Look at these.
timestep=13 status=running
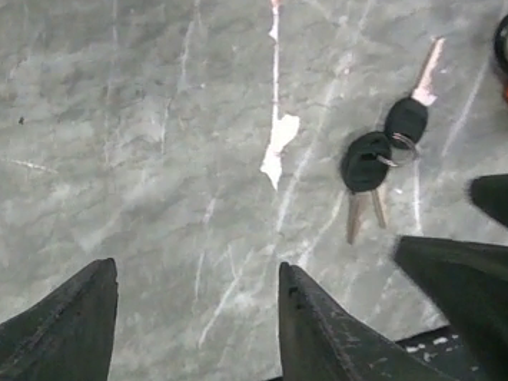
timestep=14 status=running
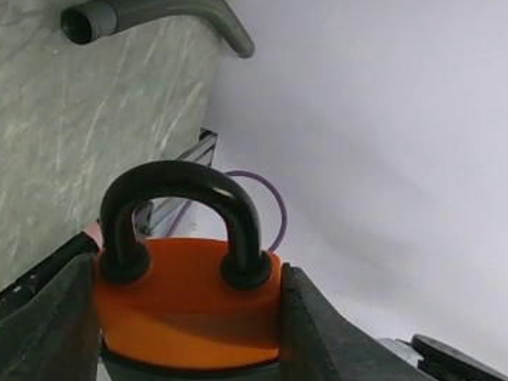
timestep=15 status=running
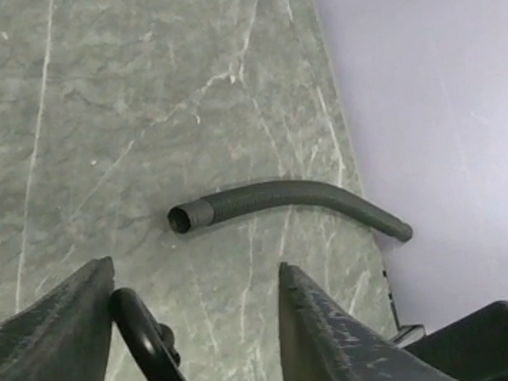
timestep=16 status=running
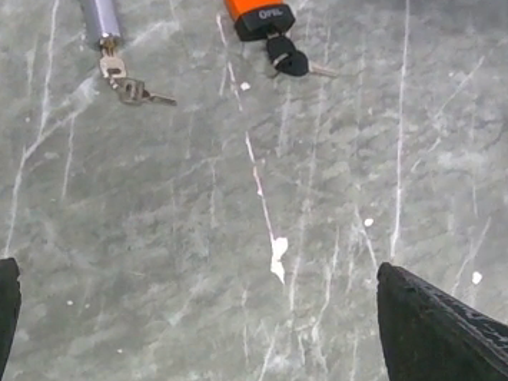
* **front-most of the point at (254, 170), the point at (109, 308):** the point at (109, 308)
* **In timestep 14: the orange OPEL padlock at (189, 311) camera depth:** 13.4 cm
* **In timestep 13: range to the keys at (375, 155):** 28.9 cm
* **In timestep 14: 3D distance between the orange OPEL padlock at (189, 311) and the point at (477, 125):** 63.7 cm
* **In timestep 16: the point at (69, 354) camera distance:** 37.8 cm
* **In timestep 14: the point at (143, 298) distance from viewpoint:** 13.6 cm
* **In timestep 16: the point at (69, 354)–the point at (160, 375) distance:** 6.0 cm
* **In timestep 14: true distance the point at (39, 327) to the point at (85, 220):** 44.6 cm
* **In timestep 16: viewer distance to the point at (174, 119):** 44.9 cm
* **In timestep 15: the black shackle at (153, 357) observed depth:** 12.8 cm
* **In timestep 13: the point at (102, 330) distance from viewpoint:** 12.9 cm
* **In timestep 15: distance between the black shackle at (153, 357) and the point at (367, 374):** 6.0 cm
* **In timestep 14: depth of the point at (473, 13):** 66.5 cm
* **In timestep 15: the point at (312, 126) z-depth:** 70.5 cm
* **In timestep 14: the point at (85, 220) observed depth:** 52.9 cm
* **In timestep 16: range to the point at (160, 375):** 39.6 cm
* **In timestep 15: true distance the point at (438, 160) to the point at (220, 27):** 31.8 cm
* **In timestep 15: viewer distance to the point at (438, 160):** 75.8 cm
